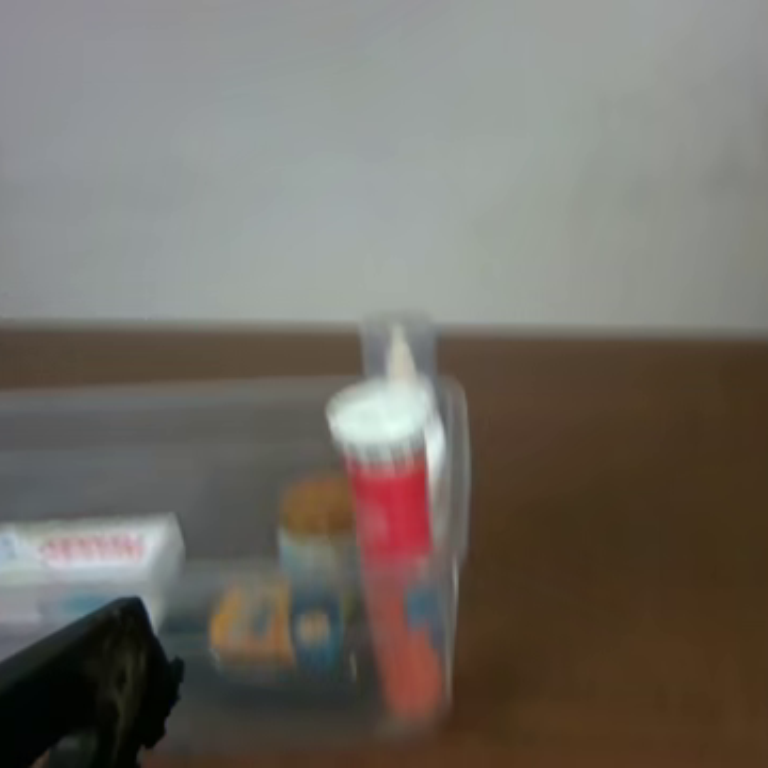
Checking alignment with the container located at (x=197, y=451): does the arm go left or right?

left

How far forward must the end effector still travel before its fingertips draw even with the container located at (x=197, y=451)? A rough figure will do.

9in

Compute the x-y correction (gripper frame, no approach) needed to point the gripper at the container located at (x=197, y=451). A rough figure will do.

6in left; 4in down

